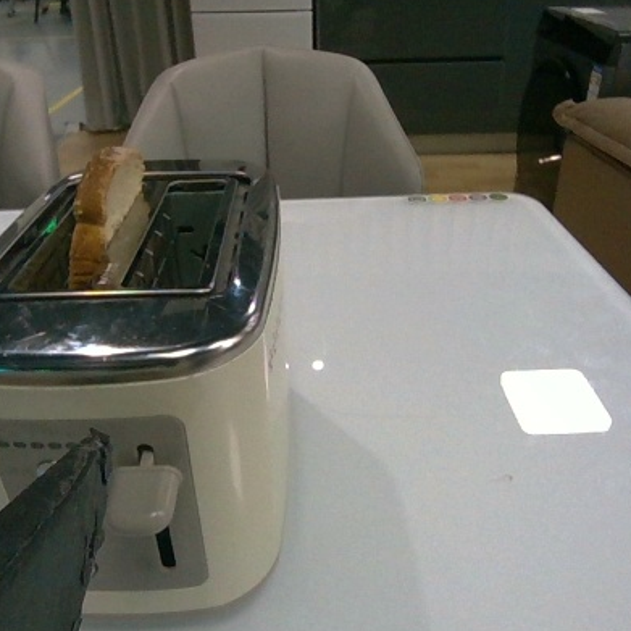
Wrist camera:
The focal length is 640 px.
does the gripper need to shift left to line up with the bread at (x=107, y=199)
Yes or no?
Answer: yes
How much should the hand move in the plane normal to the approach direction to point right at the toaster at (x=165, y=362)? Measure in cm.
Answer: It's 5.8 centimeters to the left and 7.7 centimeters down.
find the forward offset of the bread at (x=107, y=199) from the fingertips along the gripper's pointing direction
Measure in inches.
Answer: 9.2 inches forward.
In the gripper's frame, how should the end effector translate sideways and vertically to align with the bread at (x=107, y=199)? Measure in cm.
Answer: In the gripper's own frame, pointing the fingers straight at the bread at (x=107, y=199) calls for a shift of 10.5 centimeters to the left and 5.2 centimeters down.
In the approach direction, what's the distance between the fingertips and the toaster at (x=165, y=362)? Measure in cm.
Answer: Approximately 12.6 centimeters.
